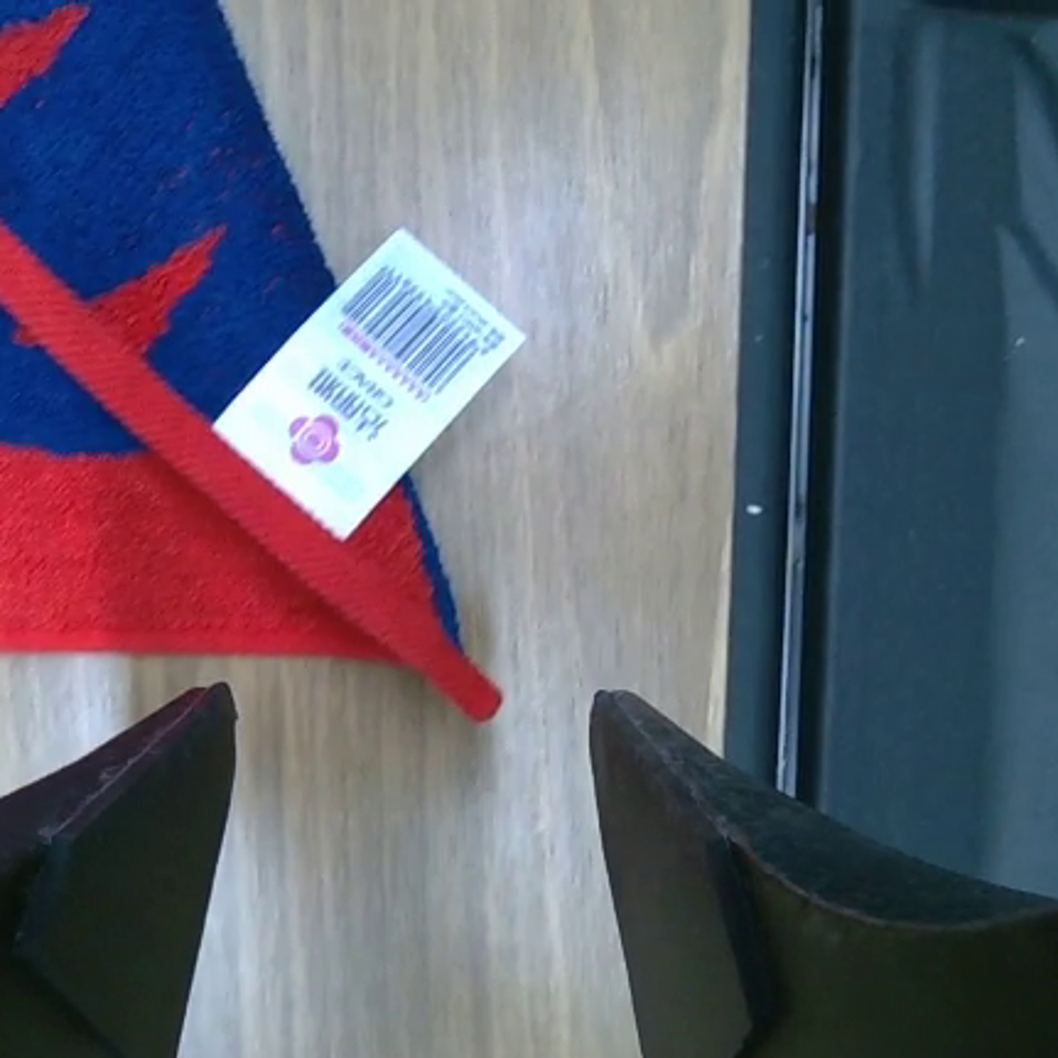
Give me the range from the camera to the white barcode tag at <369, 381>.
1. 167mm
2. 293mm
1
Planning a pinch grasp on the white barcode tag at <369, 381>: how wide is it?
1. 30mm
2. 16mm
1
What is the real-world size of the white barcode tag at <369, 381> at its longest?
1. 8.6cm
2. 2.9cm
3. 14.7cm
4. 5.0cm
4
